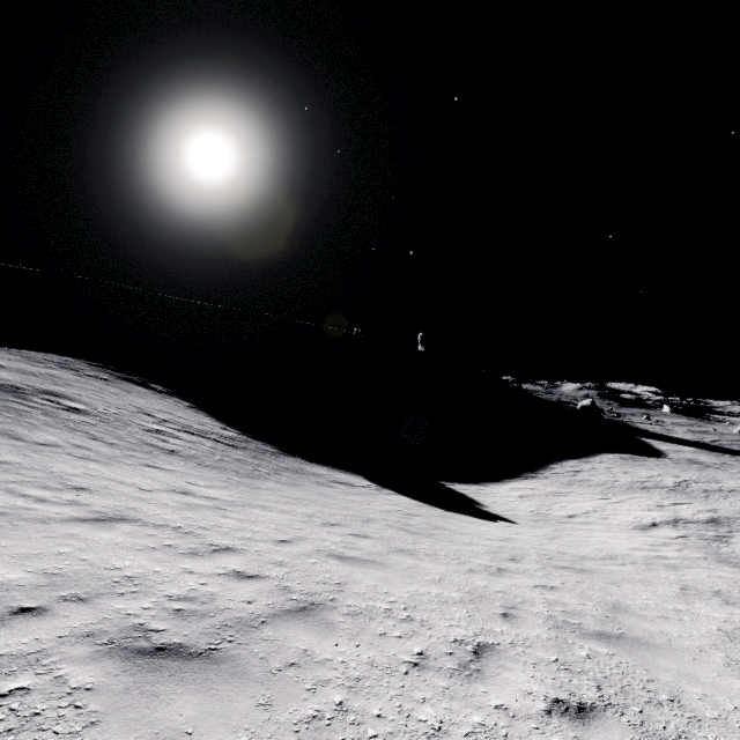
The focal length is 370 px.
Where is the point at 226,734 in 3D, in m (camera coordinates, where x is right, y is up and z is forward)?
(-1.03, -2.61, 2.65)

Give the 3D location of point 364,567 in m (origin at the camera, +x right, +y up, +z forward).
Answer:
(-0.09, -3.58, 6.72)

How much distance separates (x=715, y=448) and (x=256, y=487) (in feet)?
202

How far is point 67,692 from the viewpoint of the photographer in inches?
107

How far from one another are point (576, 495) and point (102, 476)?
24161mm

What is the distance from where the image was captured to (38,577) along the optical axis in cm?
410

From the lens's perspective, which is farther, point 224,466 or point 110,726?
point 224,466

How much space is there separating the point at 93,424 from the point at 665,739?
18.1 m

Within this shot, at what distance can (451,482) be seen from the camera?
948 inches

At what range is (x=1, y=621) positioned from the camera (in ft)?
10.8

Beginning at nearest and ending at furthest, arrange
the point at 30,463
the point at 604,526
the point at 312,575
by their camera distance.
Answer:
the point at 312,575, the point at 30,463, the point at 604,526

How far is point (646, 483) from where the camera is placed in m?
25.8

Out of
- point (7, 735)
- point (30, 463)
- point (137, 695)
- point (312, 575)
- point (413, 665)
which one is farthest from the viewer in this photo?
point (30, 463)

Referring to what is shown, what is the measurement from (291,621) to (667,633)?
6020mm

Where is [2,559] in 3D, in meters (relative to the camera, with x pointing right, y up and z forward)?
(-4.30, -2.21, 4.33)

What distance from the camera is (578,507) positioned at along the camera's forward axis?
19.7 metres

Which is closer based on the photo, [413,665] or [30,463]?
[413,665]

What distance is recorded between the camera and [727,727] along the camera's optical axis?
371 cm

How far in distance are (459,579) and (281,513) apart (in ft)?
15.8

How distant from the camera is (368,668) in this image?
146 inches

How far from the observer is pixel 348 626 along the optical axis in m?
4.49

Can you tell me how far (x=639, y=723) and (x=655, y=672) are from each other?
1.45 m

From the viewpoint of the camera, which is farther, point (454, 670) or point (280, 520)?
point (280, 520)
